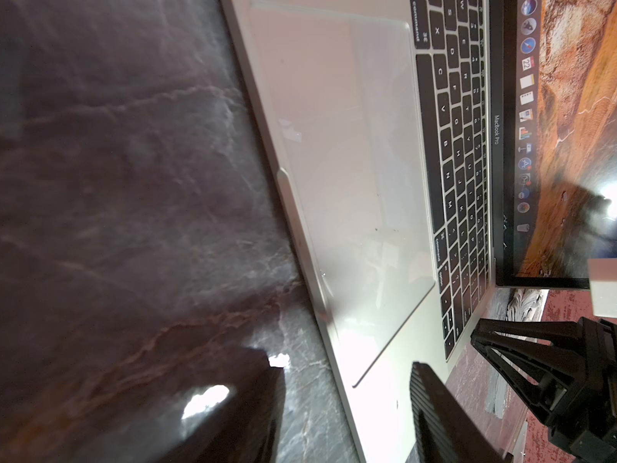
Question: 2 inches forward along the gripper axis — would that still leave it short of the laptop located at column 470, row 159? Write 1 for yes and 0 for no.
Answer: 1

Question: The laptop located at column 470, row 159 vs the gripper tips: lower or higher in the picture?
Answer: higher

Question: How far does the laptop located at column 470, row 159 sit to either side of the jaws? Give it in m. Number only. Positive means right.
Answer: 0.091

